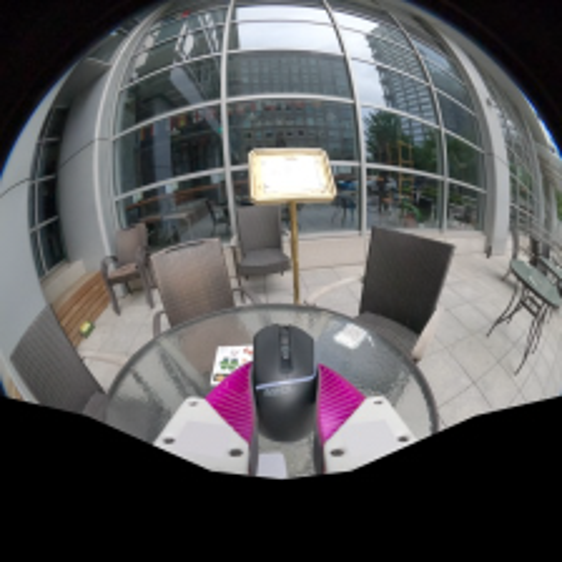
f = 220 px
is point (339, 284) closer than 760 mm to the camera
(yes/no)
no
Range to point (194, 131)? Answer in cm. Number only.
225.9
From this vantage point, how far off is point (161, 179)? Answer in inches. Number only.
98.8
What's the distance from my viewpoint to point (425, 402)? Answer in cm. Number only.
38.5
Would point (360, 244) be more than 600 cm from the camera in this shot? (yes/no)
no
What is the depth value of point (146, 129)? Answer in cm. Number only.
211.8
